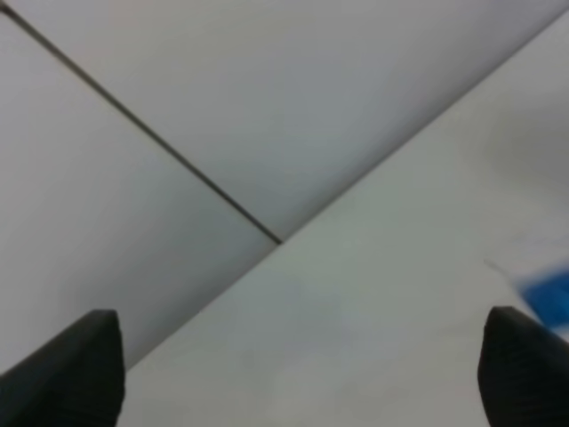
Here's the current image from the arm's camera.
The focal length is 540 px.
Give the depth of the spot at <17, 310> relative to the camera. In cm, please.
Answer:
~43 cm
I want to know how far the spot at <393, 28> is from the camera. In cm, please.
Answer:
~34 cm
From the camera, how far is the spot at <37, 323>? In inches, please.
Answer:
~18 in
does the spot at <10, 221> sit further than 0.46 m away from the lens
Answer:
No
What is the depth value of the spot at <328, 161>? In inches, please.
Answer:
~16 in
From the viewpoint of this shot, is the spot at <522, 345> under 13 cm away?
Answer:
Yes
